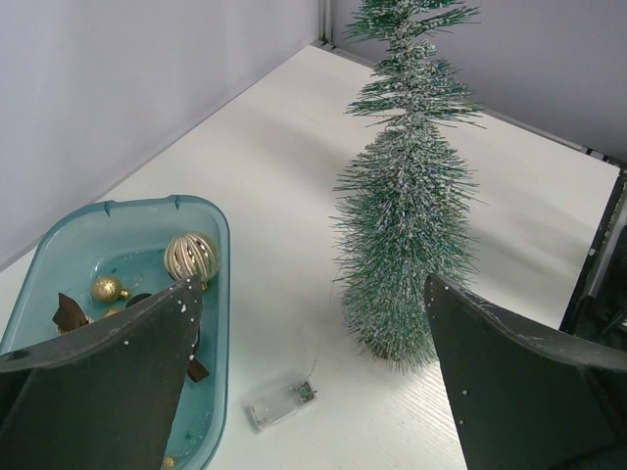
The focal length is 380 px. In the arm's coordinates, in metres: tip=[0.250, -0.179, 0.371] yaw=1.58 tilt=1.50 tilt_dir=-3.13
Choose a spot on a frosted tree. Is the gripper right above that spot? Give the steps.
Frosted tree: pixel (408, 188)
Where the gripper would land: (323, 434)
Error right in the picture ~ 0.062 m
Error up in the picture ~ 0.103 m
Picture right, in the arm's axes = (cos(yaw), sin(yaw)) = (cos(1.58), sin(1.58)) = (-0.009, 1.000)
Picture up, in the arm's axes = (-sin(yaw), cos(yaw)) = (-1.000, -0.009)
Move = error right * picture right + error up * picture up = 0.062 * (-0.009, 1.000) + 0.103 * (-1.000, -0.009) = (-0.104, 0.061) m
New position = tip + move = (0.250, -0.179) + (-0.104, 0.061) = (0.146, -0.118) m
Distance to move = sqrt((-0.104)**2 + 0.061**2) = 0.121 m
Lined up (within 0.02 m)? 0.121 >= 0.02, so no
